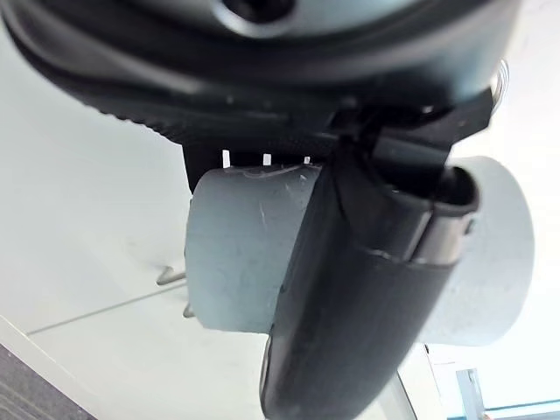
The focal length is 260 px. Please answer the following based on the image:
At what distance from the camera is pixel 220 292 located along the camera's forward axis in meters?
0.09

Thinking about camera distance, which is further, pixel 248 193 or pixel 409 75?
pixel 248 193

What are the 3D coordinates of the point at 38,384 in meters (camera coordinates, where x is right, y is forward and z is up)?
(-0.538, 0.554, -0.351)

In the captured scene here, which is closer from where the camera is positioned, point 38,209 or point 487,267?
point 487,267

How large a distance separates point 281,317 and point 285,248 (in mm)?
21

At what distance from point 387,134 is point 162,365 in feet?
2.12

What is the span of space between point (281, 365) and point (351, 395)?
0.75 inches

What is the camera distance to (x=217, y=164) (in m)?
0.10

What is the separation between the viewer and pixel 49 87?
286 mm

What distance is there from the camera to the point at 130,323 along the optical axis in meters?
0.49

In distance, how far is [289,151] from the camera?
84 mm

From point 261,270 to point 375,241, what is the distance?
0.05m

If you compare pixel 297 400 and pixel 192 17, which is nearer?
pixel 192 17

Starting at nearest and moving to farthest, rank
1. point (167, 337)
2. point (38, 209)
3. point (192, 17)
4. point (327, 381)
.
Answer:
point (192, 17) → point (327, 381) → point (38, 209) → point (167, 337)

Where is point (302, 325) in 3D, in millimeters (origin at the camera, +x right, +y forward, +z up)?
(3, 64, -25)

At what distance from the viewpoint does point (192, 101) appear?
0.05 metres

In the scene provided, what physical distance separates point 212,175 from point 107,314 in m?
0.53

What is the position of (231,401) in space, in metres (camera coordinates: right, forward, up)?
(-0.128, 0.566, -0.386)

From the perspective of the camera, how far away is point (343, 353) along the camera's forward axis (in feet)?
0.20

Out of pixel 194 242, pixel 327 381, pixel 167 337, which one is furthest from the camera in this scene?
pixel 167 337

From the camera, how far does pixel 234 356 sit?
480 millimetres

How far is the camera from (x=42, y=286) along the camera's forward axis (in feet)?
1.58
